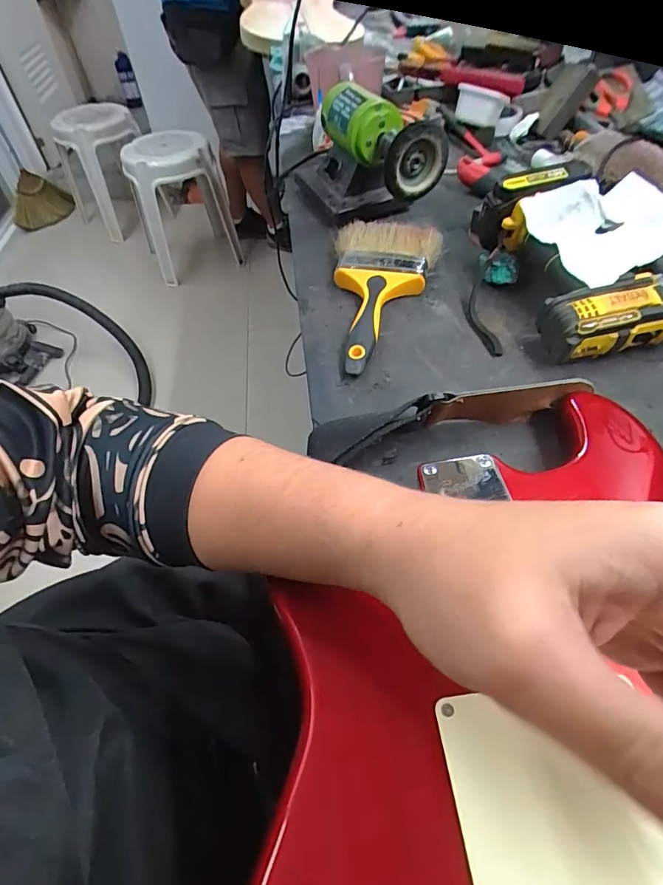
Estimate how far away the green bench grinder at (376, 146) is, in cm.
57.0
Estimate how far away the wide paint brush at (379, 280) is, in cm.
48.8
